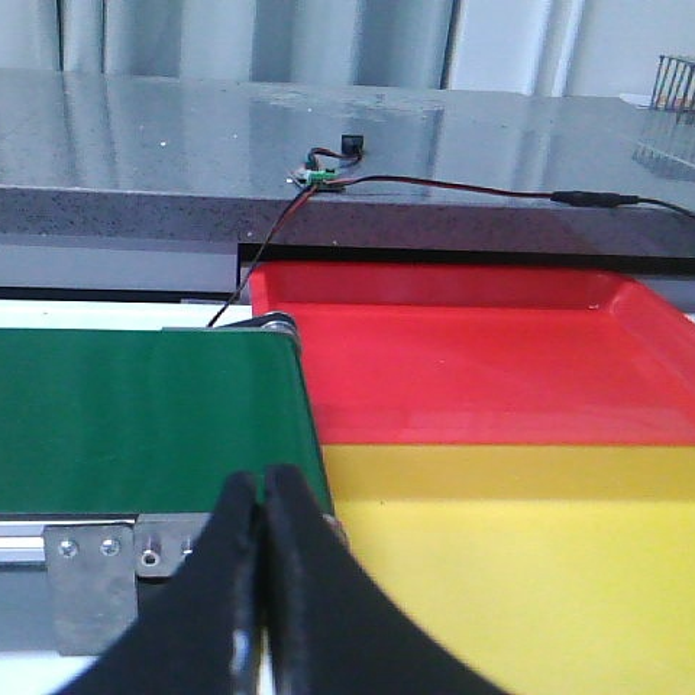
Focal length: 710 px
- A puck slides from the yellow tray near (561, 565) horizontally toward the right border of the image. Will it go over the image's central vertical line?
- No.
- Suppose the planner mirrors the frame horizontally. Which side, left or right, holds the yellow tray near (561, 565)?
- Left.
